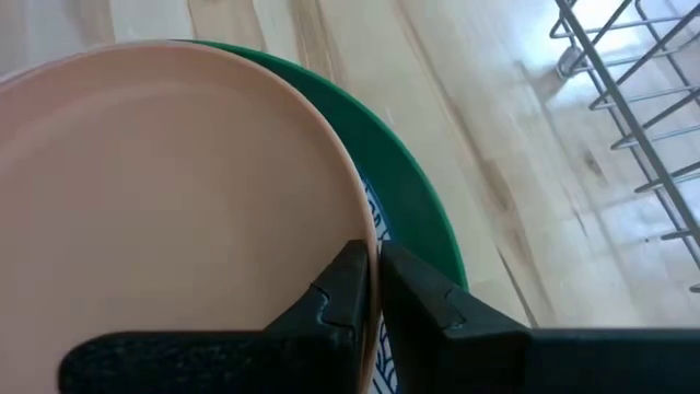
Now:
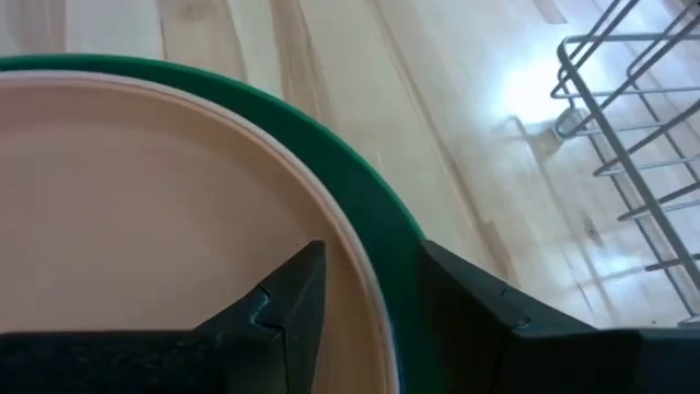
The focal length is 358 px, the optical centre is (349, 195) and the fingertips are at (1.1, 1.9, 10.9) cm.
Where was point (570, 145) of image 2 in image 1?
[573, 82]
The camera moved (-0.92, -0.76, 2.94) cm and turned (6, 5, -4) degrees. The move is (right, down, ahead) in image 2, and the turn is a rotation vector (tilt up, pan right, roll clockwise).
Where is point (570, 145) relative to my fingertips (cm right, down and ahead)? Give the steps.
Same point in image 1: (573, 82)
Lens distortion: small
Without the rotation = (573, 82) rotated by (-6, -5, 4) degrees = (532, 140)
Shift in x = 532 − 570 = -38 px
Pixels from centre = 532 − 349 = 183 px
Depth = (focal length × move right − pixels from centre × move ahead) ÷ shift = (358 × (-0.92) − 183 × 2.94) ÷ (-38) = (-329.36 − 538.02) ÷ (-38) = -867.38 ÷ (-38) = 22.8 cm
Right of the camera ≈ 14.3 cm
Down from the camera ≈ -3.2 cm
Offset = (right, down, depth) − fingertips = (14.3, -3.2, 22.8) − (1.1, 1.9, 10.9) = (13.2, -5.1, 11.9) cm
If I closed now, would that point be between the fingertips? no
